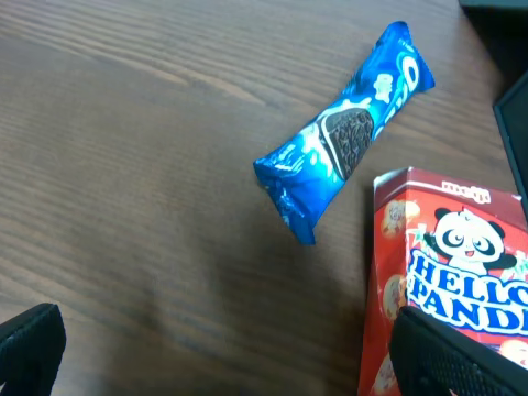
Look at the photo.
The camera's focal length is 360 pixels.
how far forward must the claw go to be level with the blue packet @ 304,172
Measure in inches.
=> 4.0
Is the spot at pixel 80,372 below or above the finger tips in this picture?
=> Below.
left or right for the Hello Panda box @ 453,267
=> right
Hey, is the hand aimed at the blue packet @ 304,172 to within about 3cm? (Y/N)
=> N.
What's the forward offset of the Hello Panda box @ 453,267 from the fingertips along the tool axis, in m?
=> 0.057
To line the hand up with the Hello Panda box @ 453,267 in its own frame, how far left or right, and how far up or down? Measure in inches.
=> 4.0 right, then 1.0 down
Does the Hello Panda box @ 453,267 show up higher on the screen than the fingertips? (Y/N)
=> Y.
